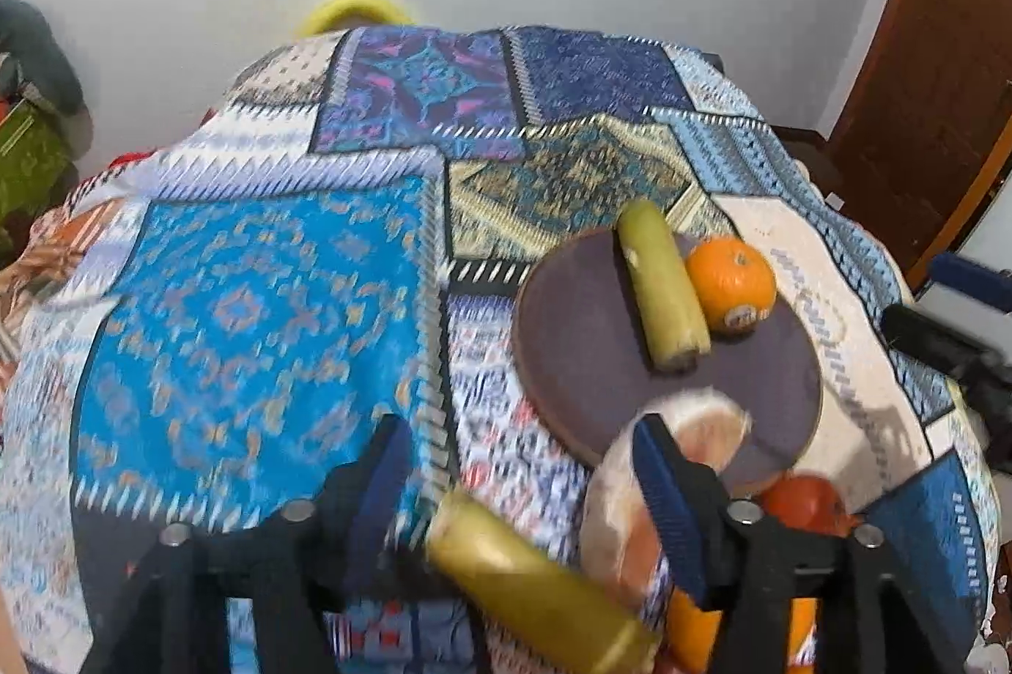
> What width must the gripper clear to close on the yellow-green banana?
34mm
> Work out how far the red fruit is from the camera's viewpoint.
163mm
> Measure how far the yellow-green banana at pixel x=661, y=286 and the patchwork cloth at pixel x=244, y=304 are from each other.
243mm
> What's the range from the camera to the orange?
244mm
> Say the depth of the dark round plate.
254mm
